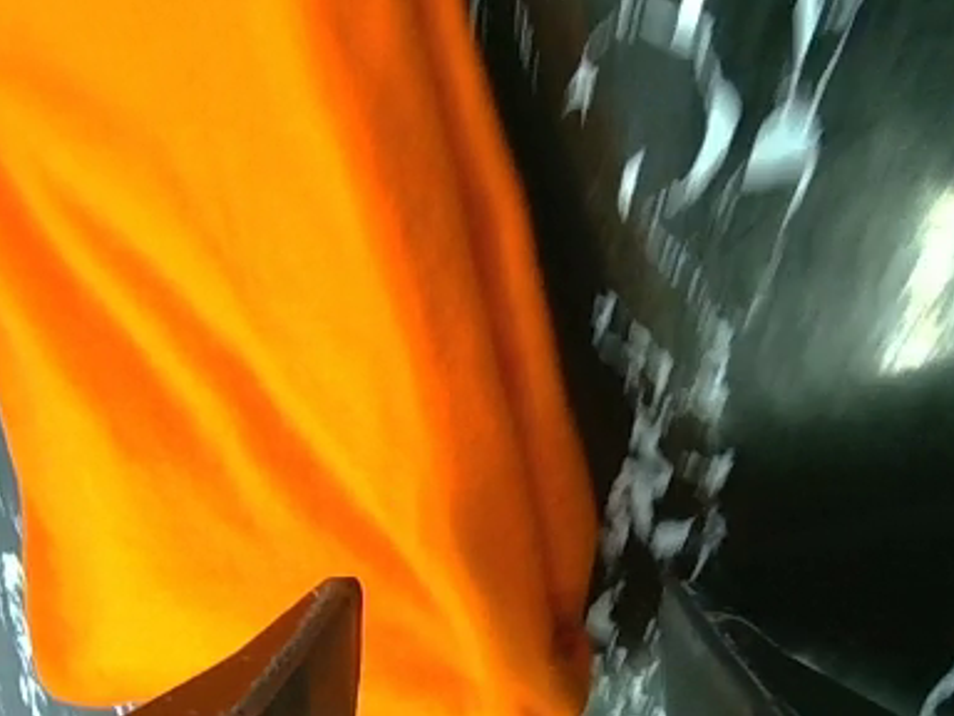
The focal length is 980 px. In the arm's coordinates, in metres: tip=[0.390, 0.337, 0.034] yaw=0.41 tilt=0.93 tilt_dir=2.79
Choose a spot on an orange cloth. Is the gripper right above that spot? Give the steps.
Orange cloth: at (175, 113)
Going straight down, the gripper lands at: (512, 602)
Offset right in the picture ≈ -0.081 m
Offset up in the picture ≈ 0.075 m
Picture right, in the arm's axes = (cos(yaw), sin(yaw)) = (cos(0.41), sin(0.41)) = (0.917, 0.399)
Picture up, in the arm's axes = (-sin(yaw), cos(yaw)) = (-0.399, 0.917)
Move = offset right × picture right + offset up × picture up = -0.081 × (0.917, 0.399) + 0.075 × (-0.399, 0.917) = (-0.104, 0.036) m
New position = tip + move = (0.390, 0.337) + (-0.104, 0.036) = (0.286, 0.373) m
Length of the move = √((-0.104)² + 0.036²) = 0.110 m
Lined up (within 0.02 m)? 0.110 ≥ 0.02, so no
